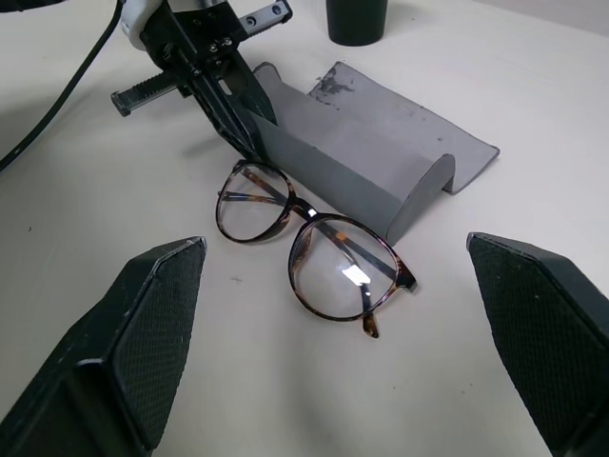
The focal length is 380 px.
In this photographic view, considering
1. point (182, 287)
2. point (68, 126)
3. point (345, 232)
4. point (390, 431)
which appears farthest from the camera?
point (68, 126)

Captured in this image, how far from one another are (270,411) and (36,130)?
29.6 cm

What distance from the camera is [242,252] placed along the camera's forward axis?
206mm

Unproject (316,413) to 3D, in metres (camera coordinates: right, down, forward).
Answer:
(0.007, 0.072, 0.146)

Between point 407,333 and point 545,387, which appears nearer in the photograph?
point 545,387

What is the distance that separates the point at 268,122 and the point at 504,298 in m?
0.20

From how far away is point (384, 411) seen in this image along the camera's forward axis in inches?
5.66

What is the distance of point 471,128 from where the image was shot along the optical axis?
10.86 inches

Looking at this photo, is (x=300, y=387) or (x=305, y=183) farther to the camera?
(x=305, y=183)

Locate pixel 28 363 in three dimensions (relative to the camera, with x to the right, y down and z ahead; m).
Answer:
(-0.121, 0.060, 0.166)

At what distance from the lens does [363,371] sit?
0.16 metres

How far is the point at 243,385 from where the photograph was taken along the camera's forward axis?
6.09 inches

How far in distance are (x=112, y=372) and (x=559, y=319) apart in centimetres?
7.4

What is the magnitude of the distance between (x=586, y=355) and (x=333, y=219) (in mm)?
159

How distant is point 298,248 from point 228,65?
142 millimetres

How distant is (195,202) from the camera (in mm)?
237

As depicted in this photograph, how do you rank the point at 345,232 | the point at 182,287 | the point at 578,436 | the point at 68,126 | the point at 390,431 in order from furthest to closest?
the point at 68,126
the point at 345,232
the point at 390,431
the point at 182,287
the point at 578,436

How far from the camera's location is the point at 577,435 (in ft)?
0.20

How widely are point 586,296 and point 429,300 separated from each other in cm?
11.8

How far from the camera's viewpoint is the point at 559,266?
7.1cm

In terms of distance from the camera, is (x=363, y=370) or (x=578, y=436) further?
(x=363, y=370)

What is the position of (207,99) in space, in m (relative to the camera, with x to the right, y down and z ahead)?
(-0.058, -0.082, 0.239)

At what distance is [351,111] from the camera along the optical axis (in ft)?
0.97
